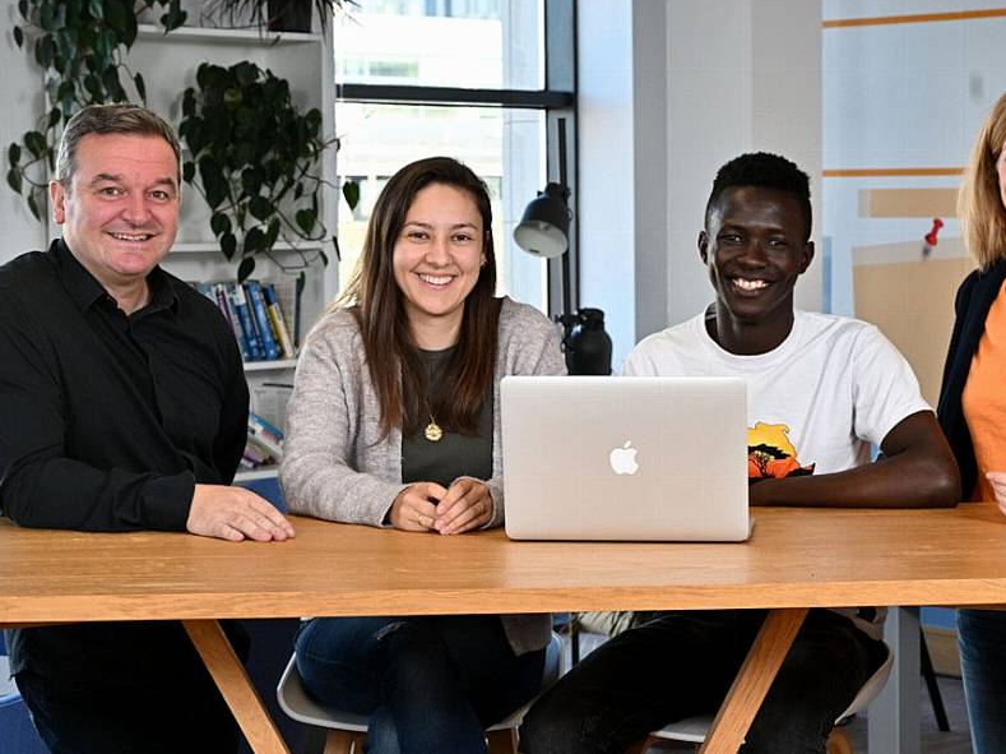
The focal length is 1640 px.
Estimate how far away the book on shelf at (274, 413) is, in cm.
503.5
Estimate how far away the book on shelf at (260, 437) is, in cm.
493.0
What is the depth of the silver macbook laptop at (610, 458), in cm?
224.4
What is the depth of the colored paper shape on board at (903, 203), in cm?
489.5
